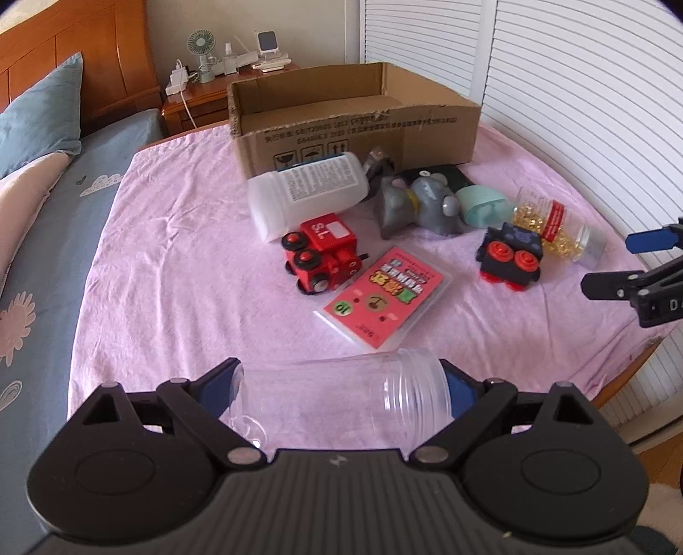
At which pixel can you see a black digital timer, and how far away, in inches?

There isn't a black digital timer in this view.

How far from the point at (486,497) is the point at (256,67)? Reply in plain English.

The real-world distance between the point at (256,67) and the point at (486,497) is approximately 46.5 in.

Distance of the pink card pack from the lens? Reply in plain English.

Measured from the camera, the pink card pack is 8.2 in away.

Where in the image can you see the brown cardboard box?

(354,128)

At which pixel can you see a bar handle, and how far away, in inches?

I can't spot any bar handle.

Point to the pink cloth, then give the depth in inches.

(179,256), 10.0 in

